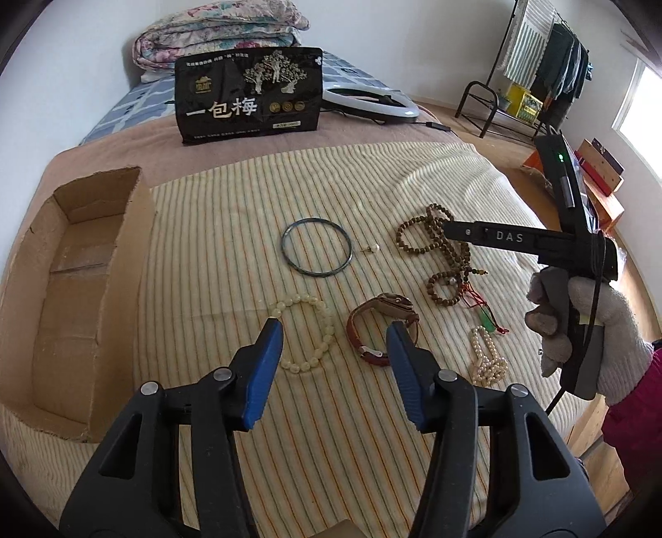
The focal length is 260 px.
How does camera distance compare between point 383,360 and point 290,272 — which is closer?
point 383,360

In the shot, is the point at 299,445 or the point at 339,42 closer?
the point at 299,445

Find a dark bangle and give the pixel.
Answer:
(316,247)

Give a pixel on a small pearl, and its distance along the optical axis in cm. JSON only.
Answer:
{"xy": [374, 248], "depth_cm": 25.5}

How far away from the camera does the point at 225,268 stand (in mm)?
220

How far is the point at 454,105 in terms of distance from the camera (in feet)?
5.833

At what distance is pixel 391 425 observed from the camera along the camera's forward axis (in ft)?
0.536

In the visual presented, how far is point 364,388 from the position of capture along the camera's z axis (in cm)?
17.9

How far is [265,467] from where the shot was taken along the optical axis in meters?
0.133

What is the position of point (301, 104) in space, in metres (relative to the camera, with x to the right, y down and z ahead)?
(-0.049, -0.250, 0.352)

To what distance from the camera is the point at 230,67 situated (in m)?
0.280

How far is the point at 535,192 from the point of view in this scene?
119.6 centimetres

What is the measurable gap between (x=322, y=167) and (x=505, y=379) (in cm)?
33.7

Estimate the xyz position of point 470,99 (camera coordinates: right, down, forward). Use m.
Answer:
(1.214, -1.420, 1.658)

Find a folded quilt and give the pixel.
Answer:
[219, 37]

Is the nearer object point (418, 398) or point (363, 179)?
point (418, 398)

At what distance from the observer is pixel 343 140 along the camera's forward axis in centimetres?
39.3

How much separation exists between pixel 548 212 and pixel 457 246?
1428 millimetres

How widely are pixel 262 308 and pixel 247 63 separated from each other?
0.356 meters

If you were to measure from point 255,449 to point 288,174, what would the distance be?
0.298 meters

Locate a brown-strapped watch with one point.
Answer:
[381, 326]

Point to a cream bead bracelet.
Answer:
(304, 326)

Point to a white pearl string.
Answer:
(488, 358)
